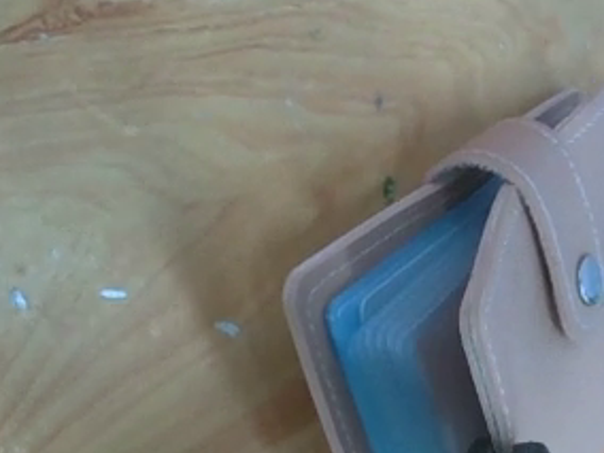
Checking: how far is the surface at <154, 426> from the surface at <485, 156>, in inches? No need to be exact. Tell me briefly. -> Straight line: 3 inches.
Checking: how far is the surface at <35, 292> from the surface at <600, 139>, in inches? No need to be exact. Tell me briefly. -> Straight line: 4 inches.
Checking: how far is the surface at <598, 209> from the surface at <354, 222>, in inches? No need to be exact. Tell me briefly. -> Straight line: 2 inches.
